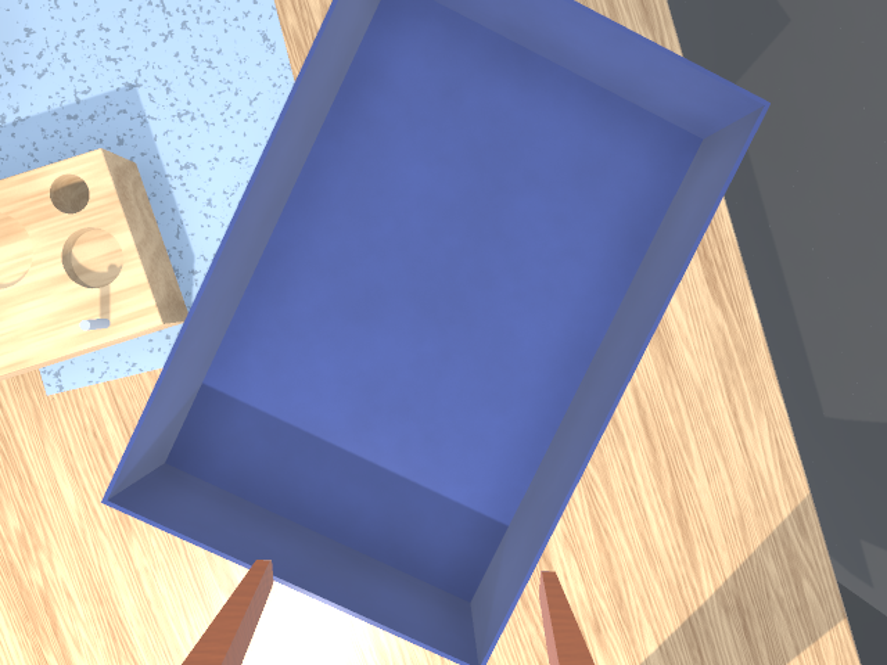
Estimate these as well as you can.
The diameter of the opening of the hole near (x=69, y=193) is 2.4cm.
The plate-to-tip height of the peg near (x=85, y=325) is 2.2cm.
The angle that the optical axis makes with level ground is 86°.
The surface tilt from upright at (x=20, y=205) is 90°.
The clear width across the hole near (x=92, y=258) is 3.8cm.
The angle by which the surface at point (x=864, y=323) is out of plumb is 0°.
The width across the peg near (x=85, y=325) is 0.6cm.
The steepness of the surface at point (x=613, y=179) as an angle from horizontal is 0°.
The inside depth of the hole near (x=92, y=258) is 1.0cm.
